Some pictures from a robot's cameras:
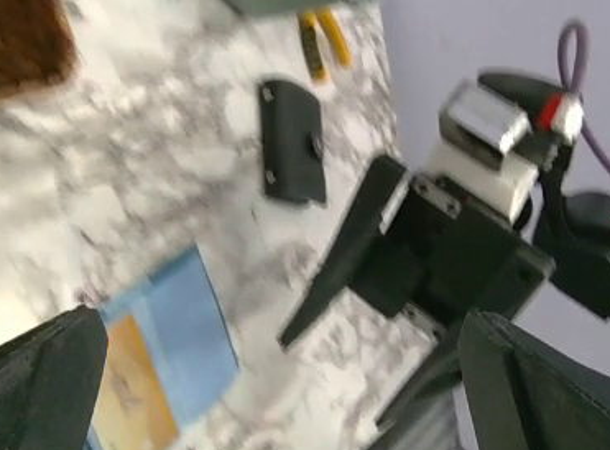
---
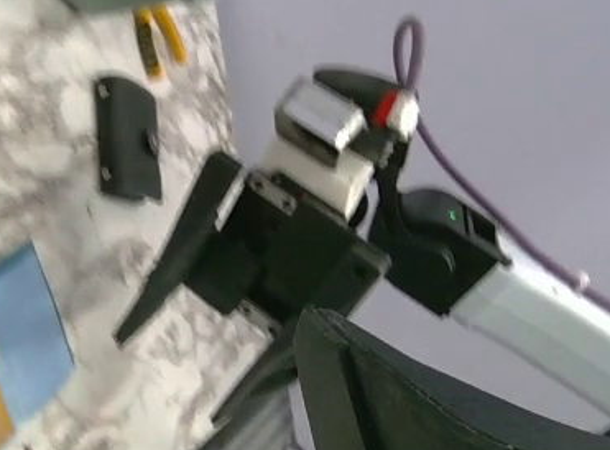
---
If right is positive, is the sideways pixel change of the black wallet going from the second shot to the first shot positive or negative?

positive

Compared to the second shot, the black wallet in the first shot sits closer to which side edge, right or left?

right

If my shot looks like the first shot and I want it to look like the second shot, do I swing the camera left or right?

right

